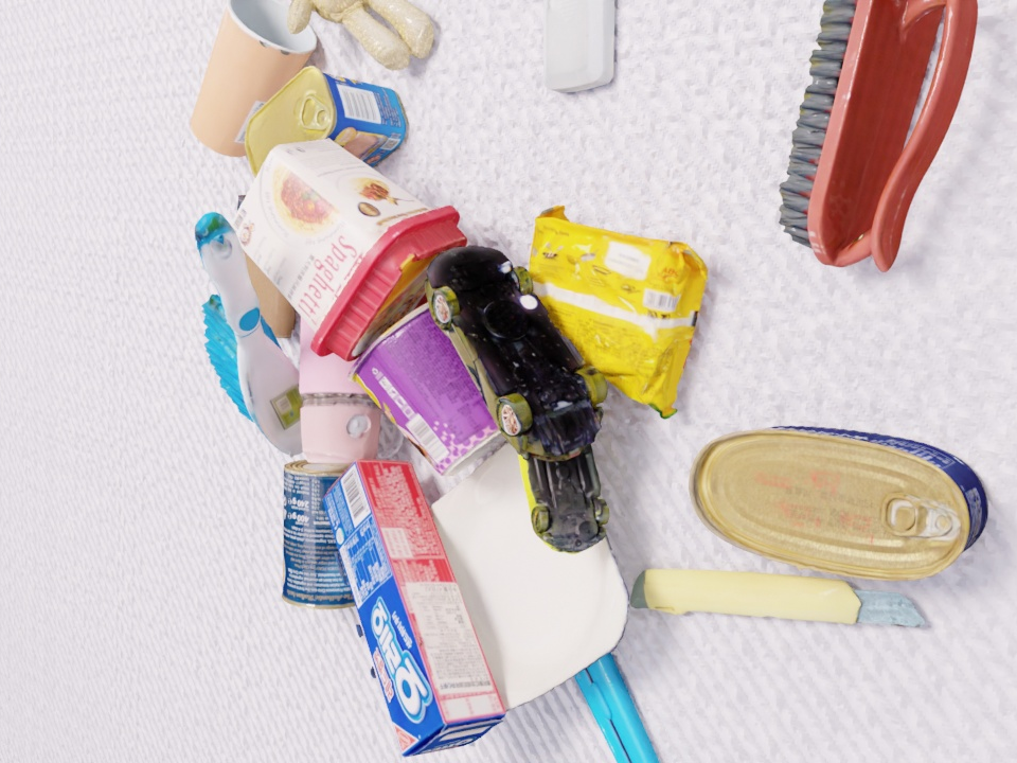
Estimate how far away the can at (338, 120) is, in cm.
75.7
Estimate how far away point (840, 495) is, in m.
0.51
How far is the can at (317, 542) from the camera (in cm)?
79.1
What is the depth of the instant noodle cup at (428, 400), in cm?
67.6
